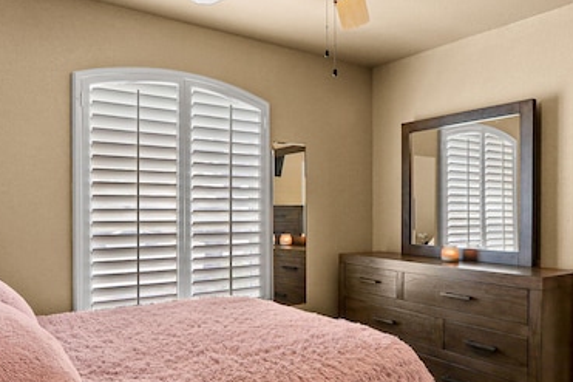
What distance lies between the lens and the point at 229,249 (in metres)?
3.61

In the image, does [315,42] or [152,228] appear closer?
[152,228]

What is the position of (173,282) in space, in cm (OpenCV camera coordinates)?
(-76, 62, 335)

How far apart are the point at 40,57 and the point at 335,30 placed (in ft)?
6.38

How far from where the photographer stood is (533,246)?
10.4 feet

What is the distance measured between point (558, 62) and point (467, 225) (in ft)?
4.01

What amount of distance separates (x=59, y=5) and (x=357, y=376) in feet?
8.89

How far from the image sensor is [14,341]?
4.63 ft

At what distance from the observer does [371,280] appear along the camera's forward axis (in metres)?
3.77

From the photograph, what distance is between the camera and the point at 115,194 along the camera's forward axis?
3156mm

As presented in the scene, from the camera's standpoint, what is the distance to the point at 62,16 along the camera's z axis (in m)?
3.06

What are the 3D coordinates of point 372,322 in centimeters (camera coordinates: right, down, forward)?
(66, 100, 373)

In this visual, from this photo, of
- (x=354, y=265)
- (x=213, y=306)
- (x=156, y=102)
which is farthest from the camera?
(x=354, y=265)

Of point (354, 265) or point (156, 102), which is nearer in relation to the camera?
point (156, 102)

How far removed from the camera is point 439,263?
134 inches

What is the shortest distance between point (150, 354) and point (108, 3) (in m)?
2.29

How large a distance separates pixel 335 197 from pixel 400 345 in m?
2.27

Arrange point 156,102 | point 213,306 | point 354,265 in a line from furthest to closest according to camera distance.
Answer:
point 354,265, point 156,102, point 213,306

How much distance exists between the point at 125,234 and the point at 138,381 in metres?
1.70

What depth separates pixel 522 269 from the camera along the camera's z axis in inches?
120

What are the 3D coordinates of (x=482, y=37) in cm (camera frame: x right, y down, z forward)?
(143, -110, 364)

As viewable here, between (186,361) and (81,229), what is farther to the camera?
(81,229)

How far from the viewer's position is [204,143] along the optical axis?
352 centimetres
